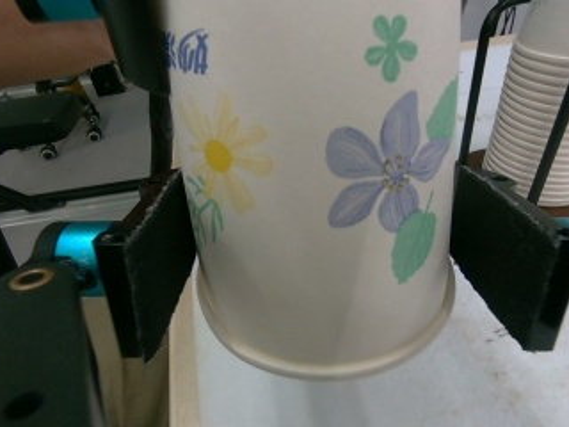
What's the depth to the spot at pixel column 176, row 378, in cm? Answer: 20.4 cm.
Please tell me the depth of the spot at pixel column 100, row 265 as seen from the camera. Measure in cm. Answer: 7.4 cm.
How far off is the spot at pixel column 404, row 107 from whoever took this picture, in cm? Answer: 7.3 cm.
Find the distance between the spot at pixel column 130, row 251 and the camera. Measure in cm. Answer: 7.5 cm.
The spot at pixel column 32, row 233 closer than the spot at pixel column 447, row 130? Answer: No.
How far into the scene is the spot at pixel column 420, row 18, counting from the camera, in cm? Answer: 6.8 cm.
